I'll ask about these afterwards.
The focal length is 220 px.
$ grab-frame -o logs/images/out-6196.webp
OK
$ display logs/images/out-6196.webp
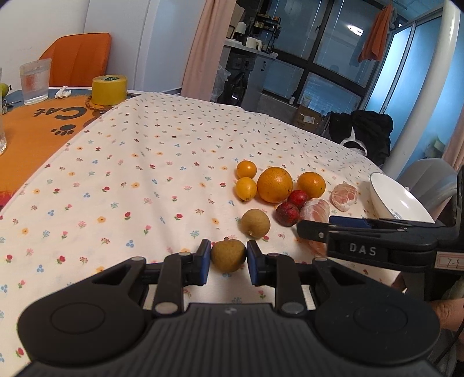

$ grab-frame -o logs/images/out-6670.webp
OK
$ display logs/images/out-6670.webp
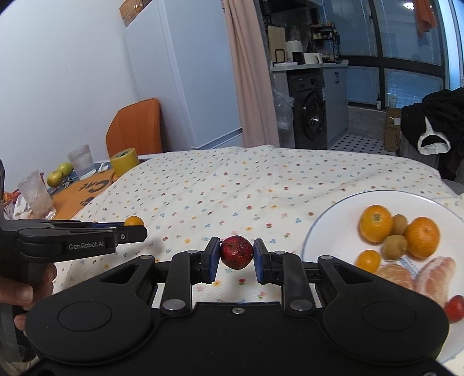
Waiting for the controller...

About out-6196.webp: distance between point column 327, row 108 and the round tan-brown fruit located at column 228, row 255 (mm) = 2907
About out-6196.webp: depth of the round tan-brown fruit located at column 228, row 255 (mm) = 143
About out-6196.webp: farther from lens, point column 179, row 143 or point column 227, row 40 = point column 227, row 40
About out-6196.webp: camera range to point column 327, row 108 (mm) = 2476
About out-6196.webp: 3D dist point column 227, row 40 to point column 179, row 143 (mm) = 1400
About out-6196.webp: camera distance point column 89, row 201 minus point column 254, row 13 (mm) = -1836
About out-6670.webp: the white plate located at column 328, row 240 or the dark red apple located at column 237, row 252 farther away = white plate
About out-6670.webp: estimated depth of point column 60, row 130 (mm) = 924
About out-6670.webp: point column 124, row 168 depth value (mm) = 519
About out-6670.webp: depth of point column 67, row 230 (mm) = 130
